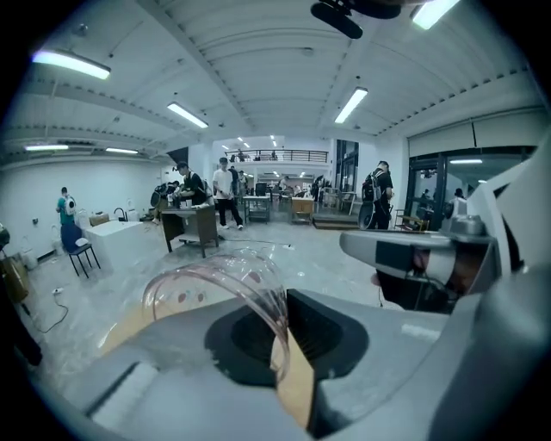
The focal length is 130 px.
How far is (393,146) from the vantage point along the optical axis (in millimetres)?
2328

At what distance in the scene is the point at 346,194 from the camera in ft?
13.323

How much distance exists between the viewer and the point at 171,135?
109.25 inches

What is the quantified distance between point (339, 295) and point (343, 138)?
3807mm

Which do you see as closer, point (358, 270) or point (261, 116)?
point (358, 270)

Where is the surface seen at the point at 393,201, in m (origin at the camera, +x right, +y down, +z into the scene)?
(2.725, -0.579, 2.557)

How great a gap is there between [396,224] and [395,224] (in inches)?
1.67

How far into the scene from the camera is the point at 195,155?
3.536m

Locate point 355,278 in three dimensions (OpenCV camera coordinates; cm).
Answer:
(90.5, 65.5, 140.8)

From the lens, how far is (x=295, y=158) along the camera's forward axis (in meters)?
4.782

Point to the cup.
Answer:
(250, 278)

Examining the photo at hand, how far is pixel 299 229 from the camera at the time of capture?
3.139 meters

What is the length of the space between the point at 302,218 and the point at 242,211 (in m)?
1.904

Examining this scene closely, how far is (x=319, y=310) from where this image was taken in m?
0.071

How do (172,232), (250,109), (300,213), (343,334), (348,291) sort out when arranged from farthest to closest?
(300,213) → (250,109) → (172,232) → (348,291) → (343,334)

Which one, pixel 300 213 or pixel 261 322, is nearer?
pixel 261 322

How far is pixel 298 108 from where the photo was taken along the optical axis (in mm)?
2258

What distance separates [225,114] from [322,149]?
3653 millimetres
